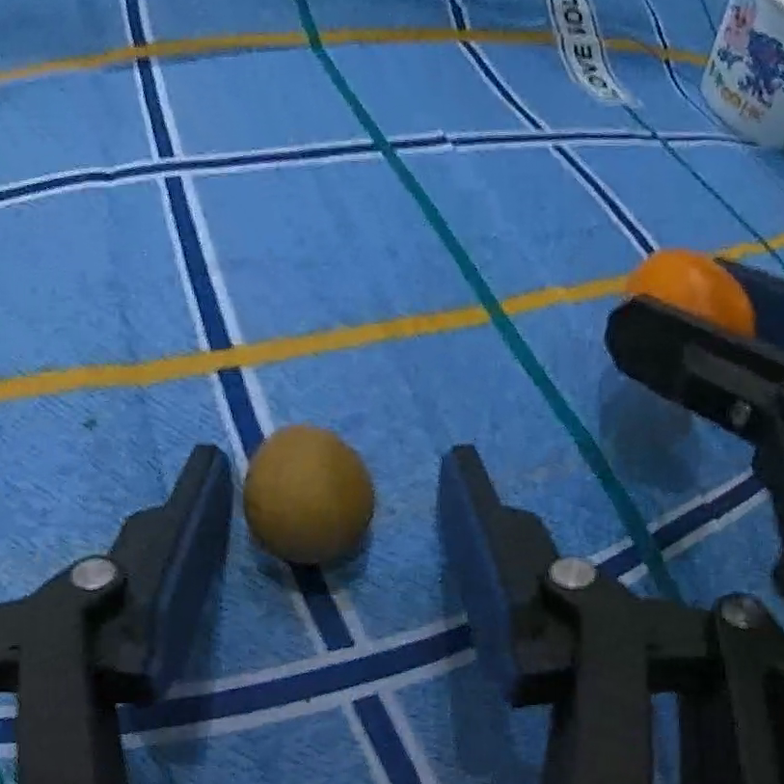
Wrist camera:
the small yellow-brown fruit physical width ... 0.026m
depth of the blue checked tablecloth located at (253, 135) ... 0.204m
